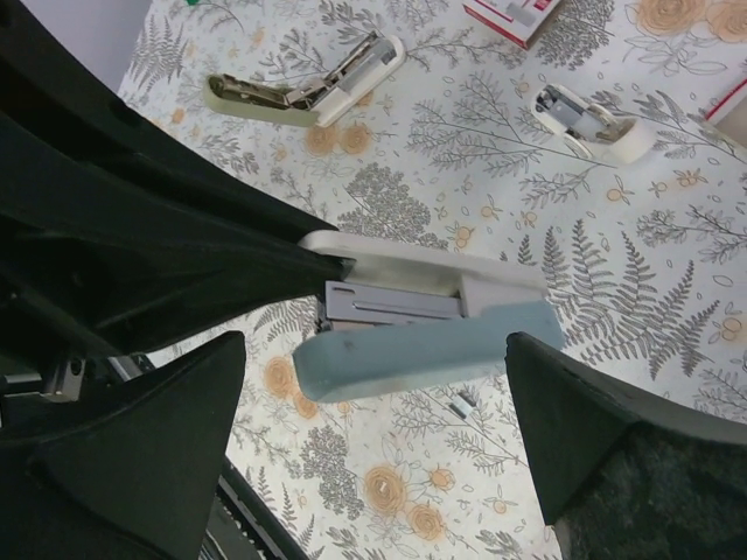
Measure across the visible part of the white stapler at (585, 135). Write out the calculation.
True size: about 3.5 cm
Endpoints: (577, 156), (599, 105)
Size in the image = sqrt((599 - 577)^2 + (156 - 105)^2) = 56 px
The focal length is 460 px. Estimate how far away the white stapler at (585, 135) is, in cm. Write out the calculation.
Distance = focal length * true size / size in the image = 460 * 3.5 / 56 = 28.8 cm
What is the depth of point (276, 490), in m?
0.443
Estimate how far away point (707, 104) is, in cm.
28.3
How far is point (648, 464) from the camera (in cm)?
7.1
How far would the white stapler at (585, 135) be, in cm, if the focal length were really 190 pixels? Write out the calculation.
Distance = focal length * true size / size in the image = 190 * 3.5 / 56 = 11.9 cm
